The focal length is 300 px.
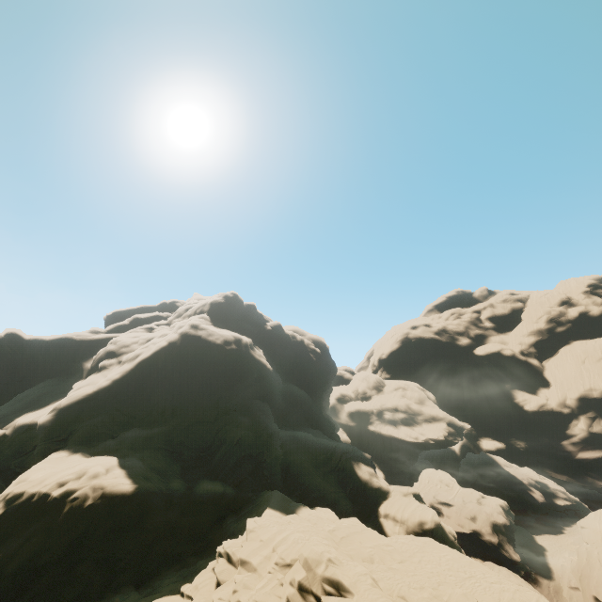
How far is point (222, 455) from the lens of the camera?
3103 cm

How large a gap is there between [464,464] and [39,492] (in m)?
82.8

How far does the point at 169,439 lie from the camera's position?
102 ft

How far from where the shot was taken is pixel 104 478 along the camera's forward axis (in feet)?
72.2

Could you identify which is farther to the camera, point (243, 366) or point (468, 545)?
point (468, 545)

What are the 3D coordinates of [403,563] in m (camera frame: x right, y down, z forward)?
(7.50, 19.15, 21.92)

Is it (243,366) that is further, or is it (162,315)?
(162,315)

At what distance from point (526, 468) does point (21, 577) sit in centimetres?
8721

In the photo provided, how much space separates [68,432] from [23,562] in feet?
41.5

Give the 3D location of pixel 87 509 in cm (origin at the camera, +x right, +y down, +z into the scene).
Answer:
(-1412, 1375, 1986)

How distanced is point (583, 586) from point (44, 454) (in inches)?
2289

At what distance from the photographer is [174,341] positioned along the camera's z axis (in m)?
38.1

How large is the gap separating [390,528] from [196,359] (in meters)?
28.9

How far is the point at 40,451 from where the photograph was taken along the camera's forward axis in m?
26.2

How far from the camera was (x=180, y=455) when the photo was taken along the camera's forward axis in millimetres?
30078

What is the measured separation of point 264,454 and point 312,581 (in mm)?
18194

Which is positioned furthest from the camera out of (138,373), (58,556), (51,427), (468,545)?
(468,545)

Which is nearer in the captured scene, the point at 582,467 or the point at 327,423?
the point at 327,423

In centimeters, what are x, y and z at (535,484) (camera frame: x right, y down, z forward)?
(4754, 3725, 6097)

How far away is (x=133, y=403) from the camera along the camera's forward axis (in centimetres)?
3284

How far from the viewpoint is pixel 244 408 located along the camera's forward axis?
3800 cm

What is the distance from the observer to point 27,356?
4209 cm

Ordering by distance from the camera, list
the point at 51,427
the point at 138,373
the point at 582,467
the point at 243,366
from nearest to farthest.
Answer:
the point at 51,427 < the point at 138,373 < the point at 243,366 < the point at 582,467
